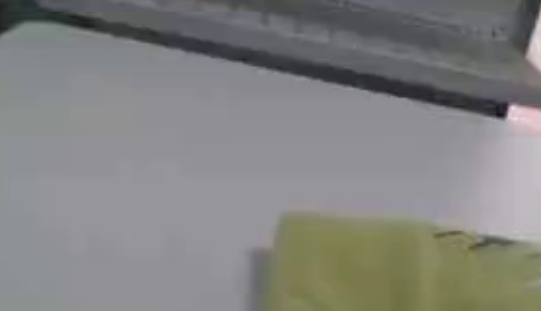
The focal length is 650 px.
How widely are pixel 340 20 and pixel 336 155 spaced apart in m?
0.813

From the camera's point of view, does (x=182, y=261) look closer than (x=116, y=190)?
Yes

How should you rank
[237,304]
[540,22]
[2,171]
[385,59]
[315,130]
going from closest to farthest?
[237,304], [2,171], [315,130], [385,59], [540,22]

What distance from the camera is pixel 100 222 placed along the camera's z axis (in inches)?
11.71

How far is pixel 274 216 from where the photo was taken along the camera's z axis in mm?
337

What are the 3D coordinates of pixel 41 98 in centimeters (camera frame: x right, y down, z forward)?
(-14.6, -3.5, 42.0)

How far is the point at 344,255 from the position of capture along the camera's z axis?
27.0cm

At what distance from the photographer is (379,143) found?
472 millimetres

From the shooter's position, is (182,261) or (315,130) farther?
(315,130)

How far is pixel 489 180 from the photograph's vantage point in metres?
0.446

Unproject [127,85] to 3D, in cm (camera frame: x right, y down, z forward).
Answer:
(-10.3, -5.0, 47.7)

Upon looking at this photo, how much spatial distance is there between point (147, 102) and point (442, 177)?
0.683ft

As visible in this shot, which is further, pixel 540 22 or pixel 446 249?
pixel 540 22

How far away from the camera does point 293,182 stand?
14.88 inches

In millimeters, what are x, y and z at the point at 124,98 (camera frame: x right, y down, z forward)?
(-100, -38, 450)

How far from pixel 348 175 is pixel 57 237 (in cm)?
19.2

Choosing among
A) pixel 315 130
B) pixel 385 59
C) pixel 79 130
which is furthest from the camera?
pixel 385 59

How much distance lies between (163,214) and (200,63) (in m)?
0.269

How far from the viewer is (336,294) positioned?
0.255 meters

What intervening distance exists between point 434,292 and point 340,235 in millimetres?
47

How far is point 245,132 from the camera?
1.437 ft

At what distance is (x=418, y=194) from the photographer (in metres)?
0.400

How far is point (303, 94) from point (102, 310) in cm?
33.0
